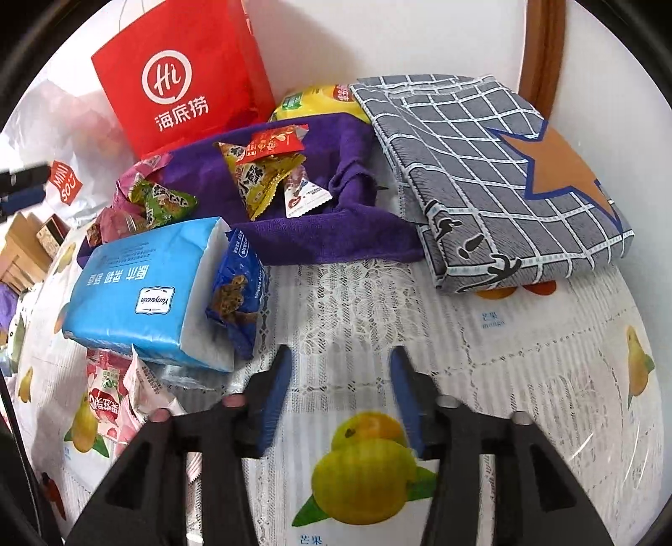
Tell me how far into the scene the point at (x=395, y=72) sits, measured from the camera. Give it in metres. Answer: It's roughly 0.312 metres from the lens.
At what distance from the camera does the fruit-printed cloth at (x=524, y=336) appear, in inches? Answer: I'd estimate 5.4 inches.
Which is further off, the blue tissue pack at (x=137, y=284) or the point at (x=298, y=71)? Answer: The point at (x=298, y=71), it's more distant.
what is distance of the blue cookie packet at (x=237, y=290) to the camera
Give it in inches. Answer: The depth is 5.2 inches.
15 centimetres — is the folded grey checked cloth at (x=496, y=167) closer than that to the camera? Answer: No
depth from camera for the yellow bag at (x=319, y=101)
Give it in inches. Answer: 11.4 inches, roughly.
